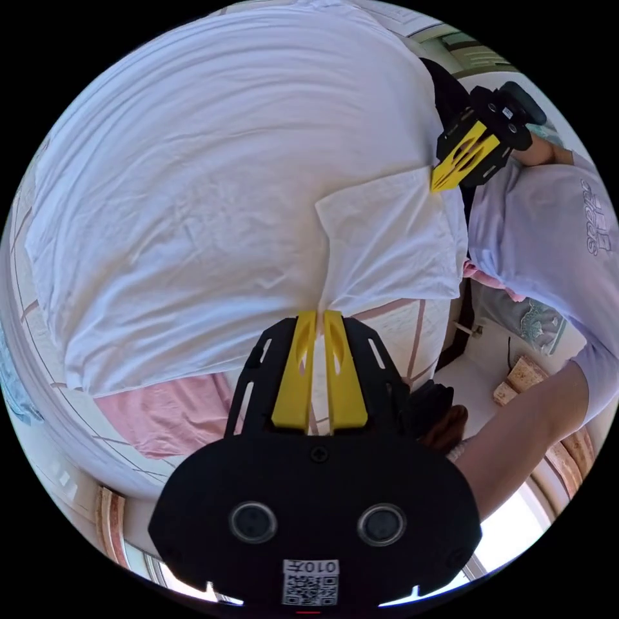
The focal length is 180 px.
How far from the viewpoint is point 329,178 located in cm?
13.8

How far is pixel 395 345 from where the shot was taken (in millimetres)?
267

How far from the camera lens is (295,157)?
0.120 metres

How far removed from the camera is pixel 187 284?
0.133 m

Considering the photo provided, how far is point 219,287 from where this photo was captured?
14.3cm

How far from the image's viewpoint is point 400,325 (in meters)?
0.251

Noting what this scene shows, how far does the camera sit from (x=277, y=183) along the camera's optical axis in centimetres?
12.7

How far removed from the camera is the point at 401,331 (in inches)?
10.16

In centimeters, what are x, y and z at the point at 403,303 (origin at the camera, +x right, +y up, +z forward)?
(12.9, 1.8, 23.6)

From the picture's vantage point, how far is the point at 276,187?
12.8 cm
